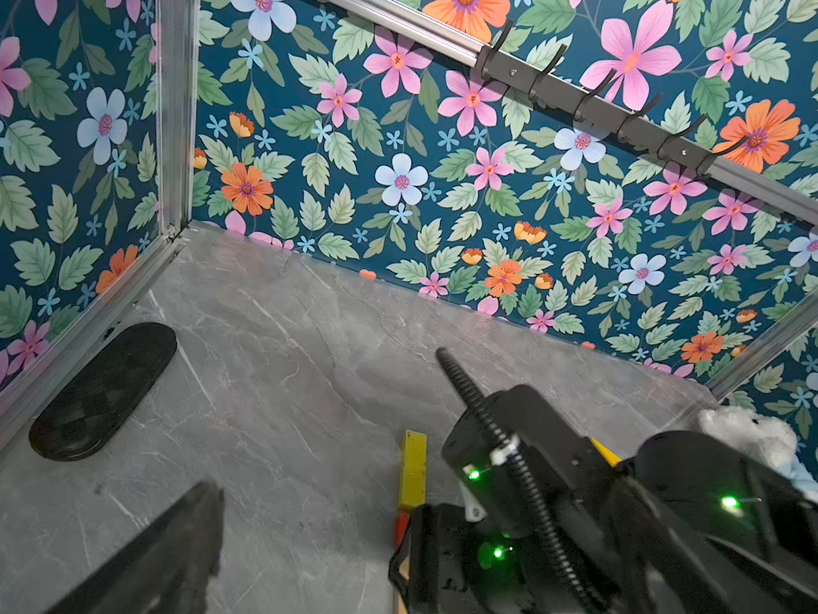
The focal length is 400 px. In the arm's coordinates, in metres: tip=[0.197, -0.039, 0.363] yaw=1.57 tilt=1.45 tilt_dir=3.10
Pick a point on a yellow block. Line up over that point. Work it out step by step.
Yellow block: pixel (413, 475)
Going straight down, the gripper lands: below the image
Offset right in the image ~ 0.116 m
Offset up in the image ~ 0.215 m
Image right, in the arm's axes = (cos(yaw), sin(yaw)) = (cos(1.57), sin(1.57)) = (0.001, 1.000)
Image up, in the arm's axes = (-sin(yaw), cos(yaw)) = (-1.000, 0.001)
Move = offset right * image right + offset up * image up = 0.116 * (0.001, 1.000) + 0.215 * (-1.000, 0.001) = (-0.215, 0.116) m
New position = tip + move = (0.197, -0.039) + (-0.215, 0.116) = (-0.018, 0.077) m
Length of the move = sqrt((-0.215)**2 + 0.116**2) = 0.244 m
Lined up before moving (within 0.02 m)? 0.244 >= 0.02, so no
